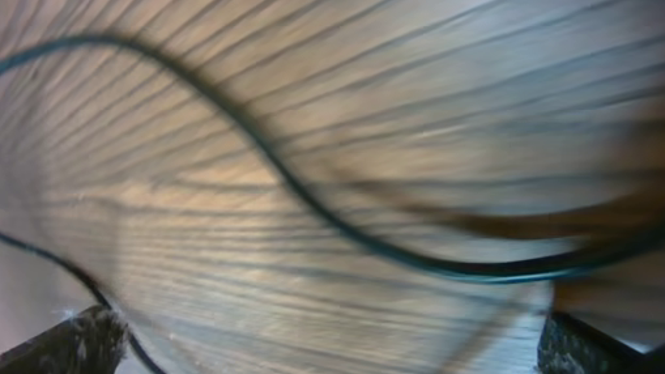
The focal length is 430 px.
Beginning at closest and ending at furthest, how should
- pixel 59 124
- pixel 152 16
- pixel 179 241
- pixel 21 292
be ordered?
pixel 152 16 < pixel 179 241 < pixel 59 124 < pixel 21 292

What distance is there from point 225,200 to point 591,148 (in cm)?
11.8

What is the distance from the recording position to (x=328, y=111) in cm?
11.8

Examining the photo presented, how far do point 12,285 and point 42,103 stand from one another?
0.763 ft

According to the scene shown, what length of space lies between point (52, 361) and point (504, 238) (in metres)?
0.10

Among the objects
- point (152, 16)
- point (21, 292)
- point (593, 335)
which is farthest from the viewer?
point (21, 292)

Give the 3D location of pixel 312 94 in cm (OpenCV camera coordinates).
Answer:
(-0.5, -2.6, 11.9)

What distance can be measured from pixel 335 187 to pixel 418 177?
2.7cm

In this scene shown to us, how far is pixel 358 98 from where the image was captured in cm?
11.1

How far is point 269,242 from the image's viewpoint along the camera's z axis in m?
0.15

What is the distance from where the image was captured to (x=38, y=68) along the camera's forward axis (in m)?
0.20

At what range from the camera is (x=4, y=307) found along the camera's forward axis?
0.41 metres

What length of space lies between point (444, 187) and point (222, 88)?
78 millimetres

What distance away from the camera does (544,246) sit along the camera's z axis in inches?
3.85

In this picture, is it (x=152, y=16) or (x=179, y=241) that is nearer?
(x=152, y=16)

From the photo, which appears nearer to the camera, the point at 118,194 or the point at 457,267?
the point at 457,267

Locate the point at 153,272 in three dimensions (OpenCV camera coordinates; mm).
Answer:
(-88, 42, 210)

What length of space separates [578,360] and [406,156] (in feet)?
0.19

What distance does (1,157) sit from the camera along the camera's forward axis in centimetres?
27.1

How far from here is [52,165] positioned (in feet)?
0.76

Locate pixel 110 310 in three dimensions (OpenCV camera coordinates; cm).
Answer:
(-13.5, 7.5, 25.9)

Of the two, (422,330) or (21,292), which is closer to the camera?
(422,330)

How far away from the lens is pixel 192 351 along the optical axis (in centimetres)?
21.6
